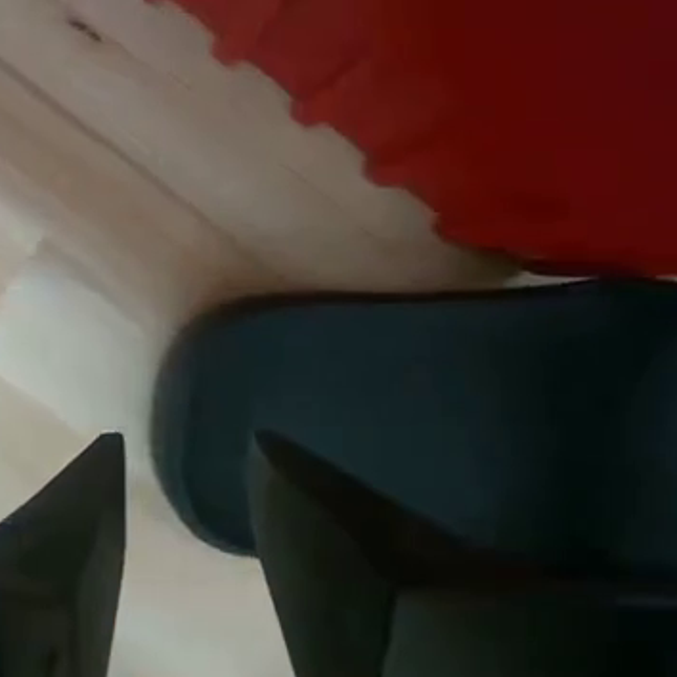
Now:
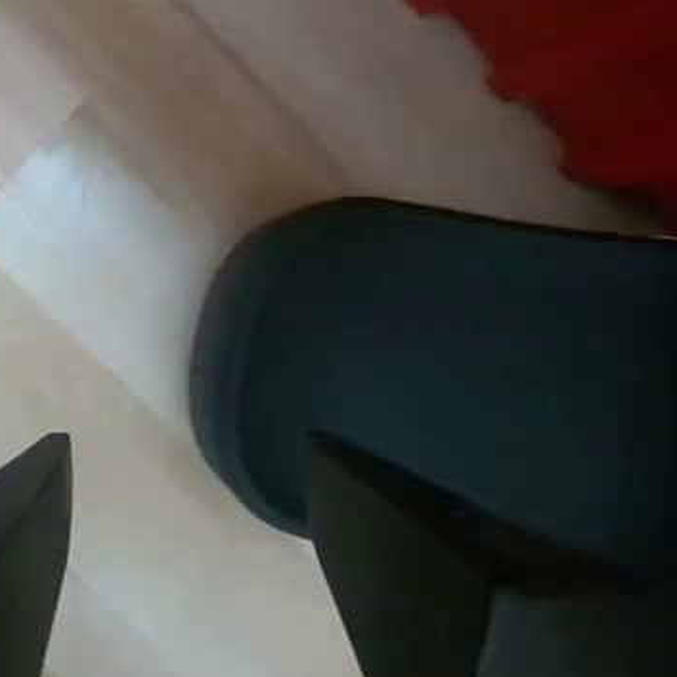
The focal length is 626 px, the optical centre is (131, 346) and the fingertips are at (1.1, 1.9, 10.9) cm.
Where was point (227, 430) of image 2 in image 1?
[180, 481]
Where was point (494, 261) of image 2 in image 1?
[379, 324]
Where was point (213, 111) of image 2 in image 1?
[146, 228]
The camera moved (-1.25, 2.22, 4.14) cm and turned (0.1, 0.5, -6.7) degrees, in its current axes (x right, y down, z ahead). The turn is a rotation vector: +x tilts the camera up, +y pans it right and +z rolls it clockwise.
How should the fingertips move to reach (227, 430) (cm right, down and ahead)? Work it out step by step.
In image 1: (180, 481)
Lens distortion: small
With the camera's turn undone = (180, 481) rotated by (-0.1, -0.5, 6.7) degrees = (158, 487)
Disparity in x = 158 − 227 = -69 px
Pixels from centre = 158 − 131 = 27 px
Depth = (focal length × move right − pixels from centre × move ahead) / disparity = (626 × (-1.25) − 27 × 4.14) / (-69) = (-782.5 − 111.78) / (-69) = -894.28 / (-69) = 13.0 cm
Right of the camera = (x − centre x) × depth / focal length = (227 − 131) × 13.0 / 626 = 2.0 cm
Down from the camera = (y − centre y) × depth / focal length = (430 − 346) × 13.0 / 626 = 1.7 cm
Offset = (right, down, depth) − fingertips = (2.0, 1.7, 13.0) − (1.1, 1.9, 10.9) = (0.9, -0.2, 2.1) cm
Between the fingers? no
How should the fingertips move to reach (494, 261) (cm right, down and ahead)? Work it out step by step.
In image 1: (379, 324)
Lens distortion: small
With the camera's turn undone = (379, 324) rotated by (-0.1, -0.5, 6.7) degrees = (374, 354)
Disparity in x = 374 − 494 = -120 px
Pixels from centre = 374 − 131 = 243 px
Depth = (focal length × move right − pixels from centre × move ahead) / disparity = (626 × (-1.25) − 243 × 4.14) / (-120) = (-782.5 − 1006.02) / (-120) = -1788.52 / (-120) = 14.9 cm
Right of the camera = (x − centre x) × depth / focal length = (494 − 131) × 14.9 / 626 = 8.6 cm
Down from the camera = (y − centre y) × depth / focal length = (261 − 346) × 14.9 / 626 = -2.0 cm
Offset = (right, down, depth) − fingertips = (8.6, -2.0, 14.9) − (1.1, 1.9, 10.9) = (7.5, -3.9, 4.0) cm
Between the fingers? no
